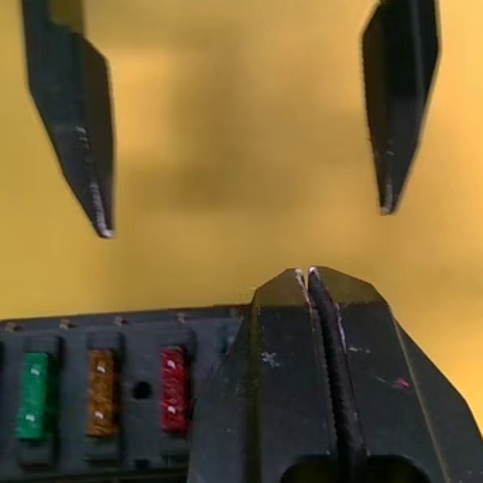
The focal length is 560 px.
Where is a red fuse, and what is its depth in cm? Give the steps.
Location: (175, 401)
Opposite edges: (174, 346), (174, 431)
Span in the image = 431 − 346 = 85 px
True span ≈ 2.1 cm
Distance = focal length × true span / span in the image = 560 × 2.1 / 85 = 13.8 cm
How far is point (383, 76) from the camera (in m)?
0.13
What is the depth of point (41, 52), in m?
0.13
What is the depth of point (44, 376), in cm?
13.8
